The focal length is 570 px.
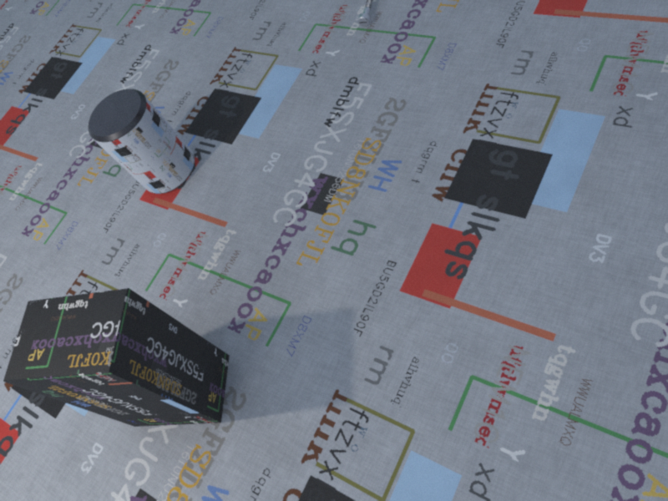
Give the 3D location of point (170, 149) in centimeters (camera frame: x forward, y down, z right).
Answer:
(65.8, -11.6, -18.8)

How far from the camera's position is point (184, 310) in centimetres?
60.5

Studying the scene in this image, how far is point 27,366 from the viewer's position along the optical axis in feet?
1.384

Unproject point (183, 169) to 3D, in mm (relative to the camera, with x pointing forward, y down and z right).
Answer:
(683, -97, -181)

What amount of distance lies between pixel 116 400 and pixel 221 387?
0.337 ft

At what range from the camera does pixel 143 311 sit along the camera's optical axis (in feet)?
1.443

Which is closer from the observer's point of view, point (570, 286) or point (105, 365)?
point (105, 365)

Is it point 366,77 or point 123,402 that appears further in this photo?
point 366,77

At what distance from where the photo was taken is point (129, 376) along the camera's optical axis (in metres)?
0.414

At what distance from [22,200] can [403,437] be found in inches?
24.31

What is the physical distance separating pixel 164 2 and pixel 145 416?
67.5cm

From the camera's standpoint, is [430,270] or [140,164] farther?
[140,164]

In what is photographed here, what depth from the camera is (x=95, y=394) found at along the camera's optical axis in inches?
17.71

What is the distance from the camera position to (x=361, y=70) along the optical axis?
689 millimetres

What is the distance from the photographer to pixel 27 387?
43.8 centimetres

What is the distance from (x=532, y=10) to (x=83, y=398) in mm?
610

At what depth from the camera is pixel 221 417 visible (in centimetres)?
53.1
